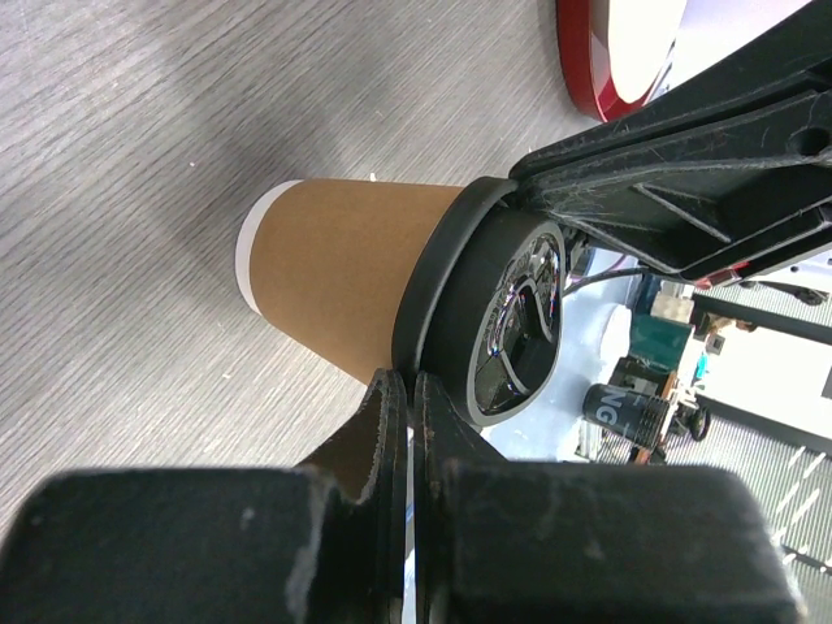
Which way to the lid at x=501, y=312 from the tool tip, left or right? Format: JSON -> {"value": "right"}
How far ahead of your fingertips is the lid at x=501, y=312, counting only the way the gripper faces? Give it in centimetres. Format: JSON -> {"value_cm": 1.3}
